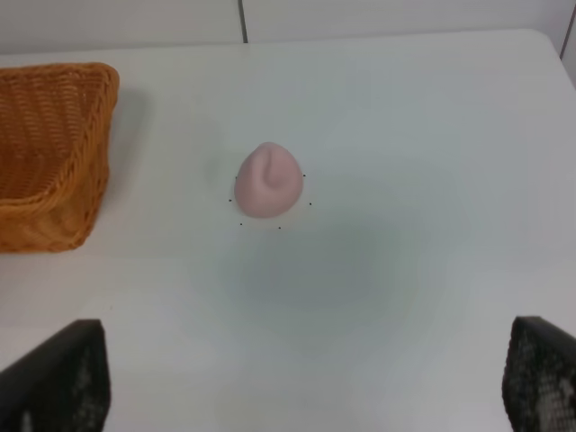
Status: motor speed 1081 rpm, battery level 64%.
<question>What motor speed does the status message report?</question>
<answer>The status message reports a motor speed of 1081 rpm.</answer>
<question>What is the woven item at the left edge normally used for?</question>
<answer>It is normally used for holding, storing or carrying items.</answer>
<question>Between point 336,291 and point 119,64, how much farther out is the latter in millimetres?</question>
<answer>239 mm.</answer>
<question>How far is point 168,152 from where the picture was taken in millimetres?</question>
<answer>558 mm.</answer>
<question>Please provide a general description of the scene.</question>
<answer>A rounded pink object rests on a pale, smooth surface, with part of a brown woven basket visible at the left edge. Two dark gripper fingers appear in the lower corners of the view.</answer>
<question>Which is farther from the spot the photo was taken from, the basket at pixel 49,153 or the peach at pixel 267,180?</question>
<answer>The basket.</answer>
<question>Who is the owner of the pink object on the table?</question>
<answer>The photo does not show who owns the pink object, so I cannot tell.</answer>
